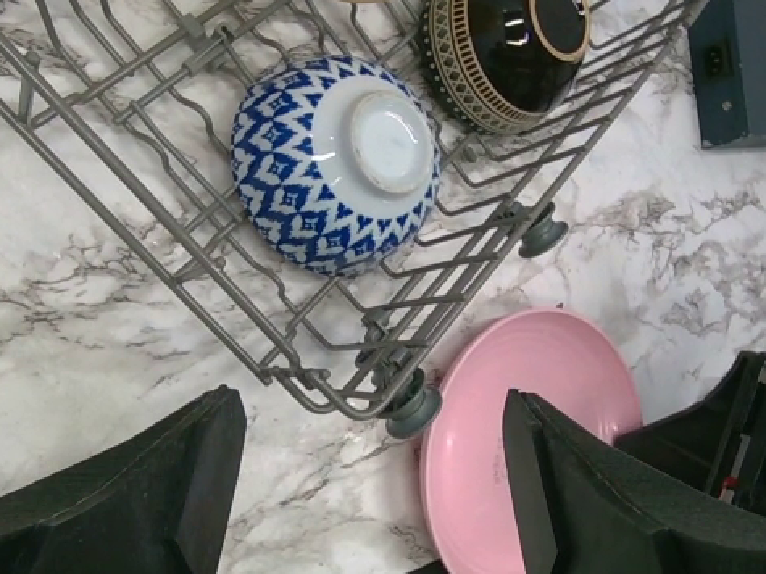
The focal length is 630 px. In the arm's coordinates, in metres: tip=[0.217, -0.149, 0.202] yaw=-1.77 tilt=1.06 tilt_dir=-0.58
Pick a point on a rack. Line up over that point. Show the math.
Rack: at (142, 45)
Spot straight below the gripper: (169, 388)
Offset right in the picture ≈ -0.020 m
Offset up in the picture ≈ 0.165 m
Picture right, in the arm's axes = (cos(yaw), sin(yaw)) = (cos(-1.77), sin(-1.77)) = (-0.198, -0.980)
Picture up, in the arm's axes = (-sin(yaw), cos(yaw)) = (0.980, -0.198)
Move = offset right × picture right + offset up × picture up = -0.020 × (-0.198, -0.980) + 0.165 × (0.980, -0.198) = (0.166, -0.013) m
New position = tip + move = (0.217, -0.149) + (0.166, -0.013) = (0.383, -0.162) m
Length of the move = √(0.166² + (-0.013)²) = 0.167 m
Lined up already (within 0.02 m)? 0.167 ≥ 0.02, so no
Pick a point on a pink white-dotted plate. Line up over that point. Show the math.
Pink white-dotted plate: at (547, 352)
Spot straight below the gripper: (169, 388)
Offset right in the picture ≈ 0.259 m
Offset up in the picture ≈ 0.023 m
Picture right, in the arm's axes = (cos(yaw), sin(yaw)) = (cos(-1.77), sin(-1.77)) = (-0.198, -0.980)
Picture up, in the arm's axes = (-sin(yaw), cos(yaw)) = (0.980, -0.198)
Move = offset right × picture right + offset up × picture up = 0.259 × (-0.198, -0.980) + 0.023 × (0.980, -0.198) = (-0.029, -0.258) m
New position = tip + move = (0.217, -0.149) + (-0.029, -0.258) = (0.188, -0.407) m
Length of the move = √((-0.029)² + (-0.258)²) = 0.260 m
Lined up already (within 0.02 m)? 0.260 ≥ 0.02, so no
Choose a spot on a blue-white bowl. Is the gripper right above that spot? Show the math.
Blue-white bowl: at (336, 149)
Spot straight below the gripper: (169, 388)
Offset right in the picture ≈ 0.054 m
Offset up in the picture ≈ 0.110 m
Picture right, in the arm's axes = (cos(yaw), sin(yaw)) = (cos(-1.77), sin(-1.77)) = (-0.198, -0.980)
Picture up, in the arm's axes = (-sin(yaw), cos(yaw)) = (0.980, -0.198)
Move = offset right × picture right + offset up × picture up = 0.054 × (-0.198, -0.980) + 0.110 × (0.980, -0.198) = (0.097, -0.075) m
New position = tip + move = (0.217, -0.149) + (0.097, -0.075) = (0.314, -0.224) m
Length of the move = √(0.097² + (-0.075)²) = 0.123 m
Lined up (within 0.02 m)? 0.123 ≥ 0.02, so no
